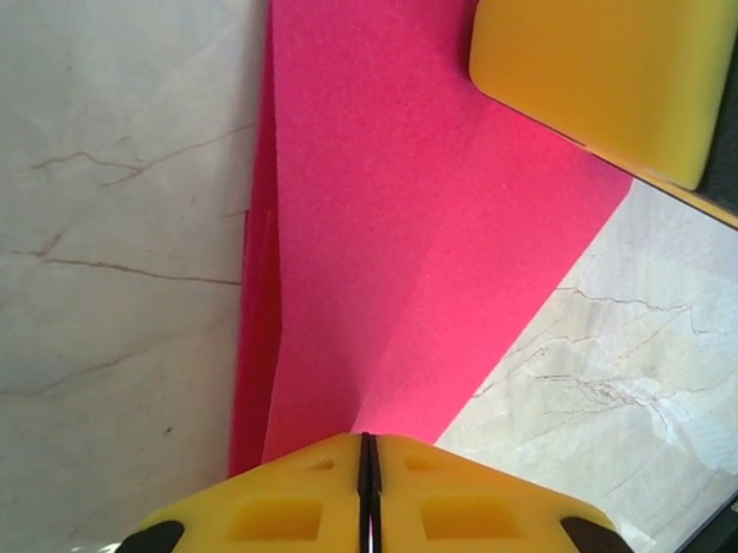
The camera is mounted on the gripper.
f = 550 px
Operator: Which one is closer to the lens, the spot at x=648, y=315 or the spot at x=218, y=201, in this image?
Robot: spot at x=218, y=201
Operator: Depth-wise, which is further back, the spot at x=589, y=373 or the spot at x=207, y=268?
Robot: spot at x=589, y=373
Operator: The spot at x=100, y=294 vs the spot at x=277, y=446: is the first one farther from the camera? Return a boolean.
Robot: false
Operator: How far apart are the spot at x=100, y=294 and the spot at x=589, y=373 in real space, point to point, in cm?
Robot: 13.3
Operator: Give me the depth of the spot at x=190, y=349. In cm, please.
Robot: 7.7
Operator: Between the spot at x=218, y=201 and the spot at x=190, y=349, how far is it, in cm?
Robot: 2.2
